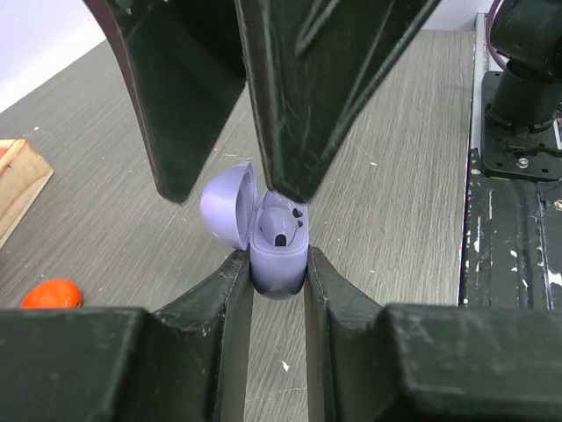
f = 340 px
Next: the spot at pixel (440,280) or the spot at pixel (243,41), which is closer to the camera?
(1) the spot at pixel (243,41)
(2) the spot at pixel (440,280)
1
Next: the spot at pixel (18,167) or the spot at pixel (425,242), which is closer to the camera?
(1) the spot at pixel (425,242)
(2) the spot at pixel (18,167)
1
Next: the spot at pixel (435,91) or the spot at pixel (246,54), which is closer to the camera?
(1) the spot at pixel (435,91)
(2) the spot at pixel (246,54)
2
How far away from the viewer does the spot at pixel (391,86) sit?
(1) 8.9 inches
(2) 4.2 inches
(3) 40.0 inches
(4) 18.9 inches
4
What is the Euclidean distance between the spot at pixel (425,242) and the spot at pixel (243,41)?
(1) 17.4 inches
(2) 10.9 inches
2
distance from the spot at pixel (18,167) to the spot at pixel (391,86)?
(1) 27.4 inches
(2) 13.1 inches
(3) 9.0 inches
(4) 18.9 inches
4
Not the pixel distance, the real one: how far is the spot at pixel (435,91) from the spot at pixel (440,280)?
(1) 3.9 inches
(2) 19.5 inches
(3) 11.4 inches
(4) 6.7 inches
3
